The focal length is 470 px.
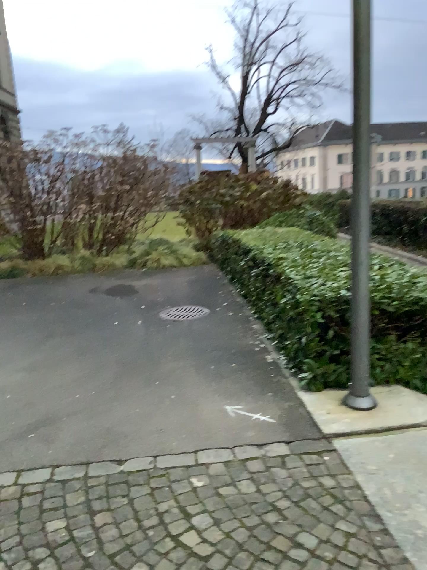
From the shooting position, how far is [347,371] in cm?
338

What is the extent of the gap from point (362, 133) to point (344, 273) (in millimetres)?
1437

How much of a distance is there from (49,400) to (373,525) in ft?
7.62

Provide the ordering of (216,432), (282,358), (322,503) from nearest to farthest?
(322,503) → (216,432) → (282,358)

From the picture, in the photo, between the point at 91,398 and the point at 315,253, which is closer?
the point at 91,398

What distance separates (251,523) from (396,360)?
1.75 meters

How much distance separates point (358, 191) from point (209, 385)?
1758mm

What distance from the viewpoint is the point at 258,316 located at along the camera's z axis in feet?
16.0

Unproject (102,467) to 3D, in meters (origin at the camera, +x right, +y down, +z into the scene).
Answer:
(-0.60, 1.03, 2.57)

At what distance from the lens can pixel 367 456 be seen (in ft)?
8.49

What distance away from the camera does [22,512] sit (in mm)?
2264

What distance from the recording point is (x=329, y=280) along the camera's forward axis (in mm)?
3783

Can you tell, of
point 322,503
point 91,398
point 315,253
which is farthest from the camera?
point 315,253

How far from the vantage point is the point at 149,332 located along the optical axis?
494cm

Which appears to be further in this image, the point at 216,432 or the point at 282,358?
the point at 282,358

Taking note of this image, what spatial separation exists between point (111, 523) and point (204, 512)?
431mm

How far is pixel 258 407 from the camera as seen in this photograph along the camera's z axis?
3.17 metres

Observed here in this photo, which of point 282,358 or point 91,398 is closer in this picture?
point 91,398

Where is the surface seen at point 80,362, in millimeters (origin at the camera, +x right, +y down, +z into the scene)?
(-1160, 736, 4141)

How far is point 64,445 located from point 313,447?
1.46m

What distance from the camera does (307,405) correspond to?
124 inches

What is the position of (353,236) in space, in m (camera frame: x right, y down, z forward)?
(0.85, -0.26, 2.85)

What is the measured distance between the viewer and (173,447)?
2742mm
